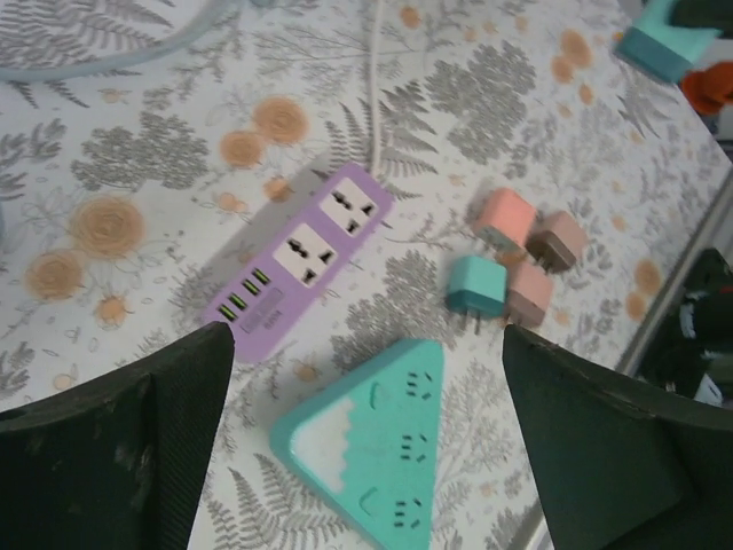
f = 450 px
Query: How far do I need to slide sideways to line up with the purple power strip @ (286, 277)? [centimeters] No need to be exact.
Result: Should be 5 centimeters left.
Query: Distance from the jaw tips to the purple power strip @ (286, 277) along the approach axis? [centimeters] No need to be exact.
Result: About 11 centimeters along the axis.
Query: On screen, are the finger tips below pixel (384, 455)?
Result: No.
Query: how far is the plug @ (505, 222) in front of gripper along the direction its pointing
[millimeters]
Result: The plug @ (505, 222) is 200 millimeters ahead.
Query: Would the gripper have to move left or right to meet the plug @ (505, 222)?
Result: Right.
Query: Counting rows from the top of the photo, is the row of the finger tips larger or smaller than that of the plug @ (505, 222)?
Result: The row number is larger for the finger tips.
